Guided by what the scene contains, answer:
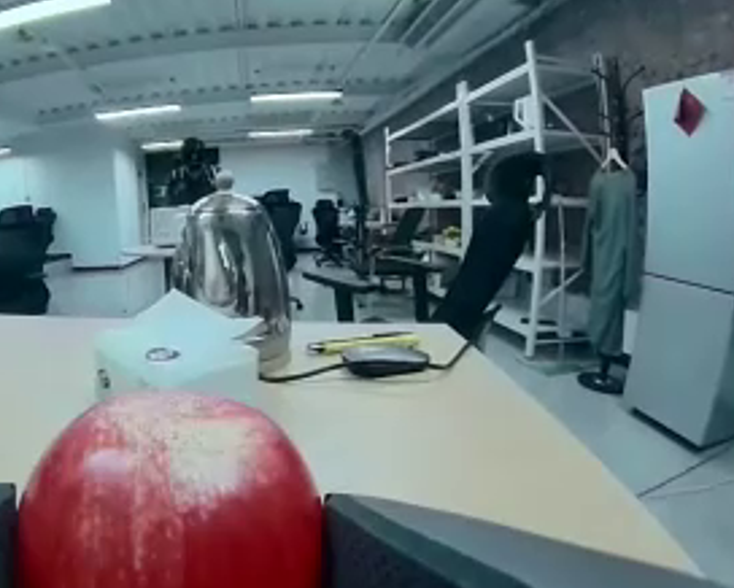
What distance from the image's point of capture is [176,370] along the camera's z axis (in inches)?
10.43

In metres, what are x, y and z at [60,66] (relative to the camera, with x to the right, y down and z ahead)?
(-2.985, -2.564, 3.156)

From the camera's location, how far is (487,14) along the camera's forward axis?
3420mm

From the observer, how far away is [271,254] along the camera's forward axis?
0.464 meters

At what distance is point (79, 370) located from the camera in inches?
15.43

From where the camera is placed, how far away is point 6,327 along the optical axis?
1.680 feet

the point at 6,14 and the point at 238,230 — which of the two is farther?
the point at 6,14

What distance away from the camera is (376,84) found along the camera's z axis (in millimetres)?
5275

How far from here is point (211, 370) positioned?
0.936ft

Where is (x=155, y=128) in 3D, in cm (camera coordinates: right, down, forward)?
(-259.4, -225.5, 464.0)

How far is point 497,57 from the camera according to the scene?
12.540 feet

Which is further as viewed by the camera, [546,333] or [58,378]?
[546,333]

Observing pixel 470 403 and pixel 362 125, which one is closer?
pixel 470 403

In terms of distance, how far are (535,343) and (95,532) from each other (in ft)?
10.686

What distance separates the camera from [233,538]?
6.6 centimetres

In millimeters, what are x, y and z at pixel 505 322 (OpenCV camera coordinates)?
(1037, 204, 3271)

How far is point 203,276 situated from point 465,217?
3.495 metres

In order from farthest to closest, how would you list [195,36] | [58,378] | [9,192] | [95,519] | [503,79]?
[9,192]
[195,36]
[503,79]
[58,378]
[95,519]

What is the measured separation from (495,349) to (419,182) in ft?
8.616

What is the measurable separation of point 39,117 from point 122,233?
2.021 meters

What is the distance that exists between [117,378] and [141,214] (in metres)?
5.606

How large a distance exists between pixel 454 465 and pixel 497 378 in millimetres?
200

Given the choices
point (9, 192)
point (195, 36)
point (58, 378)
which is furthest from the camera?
point (9, 192)
